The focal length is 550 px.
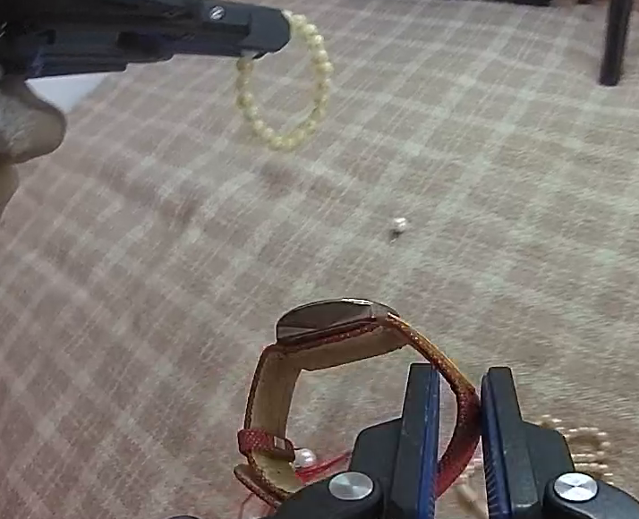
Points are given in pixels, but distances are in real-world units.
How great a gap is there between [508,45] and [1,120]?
376mm

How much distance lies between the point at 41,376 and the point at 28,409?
0.024 m

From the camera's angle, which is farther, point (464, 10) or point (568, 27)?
point (464, 10)

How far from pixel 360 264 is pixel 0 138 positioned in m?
0.199

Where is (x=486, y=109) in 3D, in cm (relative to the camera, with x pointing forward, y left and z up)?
(35.2, -11.1, 10.2)

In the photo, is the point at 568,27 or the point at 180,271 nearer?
the point at 180,271

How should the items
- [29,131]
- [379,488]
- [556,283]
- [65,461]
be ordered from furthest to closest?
[65,461] > [556,283] > [29,131] > [379,488]

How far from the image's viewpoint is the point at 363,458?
89mm

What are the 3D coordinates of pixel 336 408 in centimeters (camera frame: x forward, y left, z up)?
(25.1, -0.6, -6.9)

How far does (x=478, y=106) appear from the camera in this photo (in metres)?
0.356

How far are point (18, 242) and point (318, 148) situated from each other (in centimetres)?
26.9

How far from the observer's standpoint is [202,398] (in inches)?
10.88

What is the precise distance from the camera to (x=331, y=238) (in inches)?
12.48

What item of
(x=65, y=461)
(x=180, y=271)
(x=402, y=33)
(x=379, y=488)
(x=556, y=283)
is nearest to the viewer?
(x=379, y=488)

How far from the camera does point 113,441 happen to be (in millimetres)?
277

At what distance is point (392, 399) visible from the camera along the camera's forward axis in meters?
0.243

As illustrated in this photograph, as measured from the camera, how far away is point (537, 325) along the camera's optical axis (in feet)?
0.794

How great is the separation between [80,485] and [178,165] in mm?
237

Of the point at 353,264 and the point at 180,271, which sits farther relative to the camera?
the point at 180,271

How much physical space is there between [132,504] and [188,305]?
0.119 meters

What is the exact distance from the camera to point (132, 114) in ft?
1.574

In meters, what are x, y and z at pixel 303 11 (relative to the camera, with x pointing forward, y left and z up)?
(0.525, 0.025, 0.251)

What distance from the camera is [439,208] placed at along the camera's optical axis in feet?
1.008
